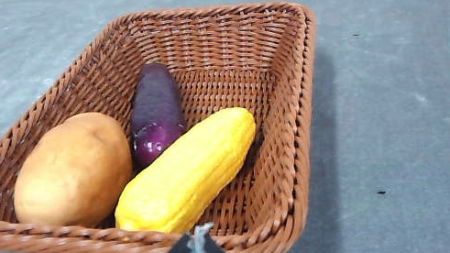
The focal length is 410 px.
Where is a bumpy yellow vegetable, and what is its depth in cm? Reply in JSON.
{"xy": [168, 197], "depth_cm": 22.5}
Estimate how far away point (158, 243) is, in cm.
18.5
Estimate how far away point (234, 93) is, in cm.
37.5
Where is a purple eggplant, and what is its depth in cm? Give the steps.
Location: (158, 116)
Edge pixels: (132, 115), (182, 113)
Size in pixels = sqrt((182 - 132)**2 + (115 - 113)**2) = 50 px
Actual size ~ 3.6 cm
Distance from the camera = focal length * actual size / size in pixels = 410 * 3.6 / 50 = 29.5 cm
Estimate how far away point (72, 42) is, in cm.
53.8
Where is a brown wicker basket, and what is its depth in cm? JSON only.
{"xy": [241, 55], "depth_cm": 39.9}
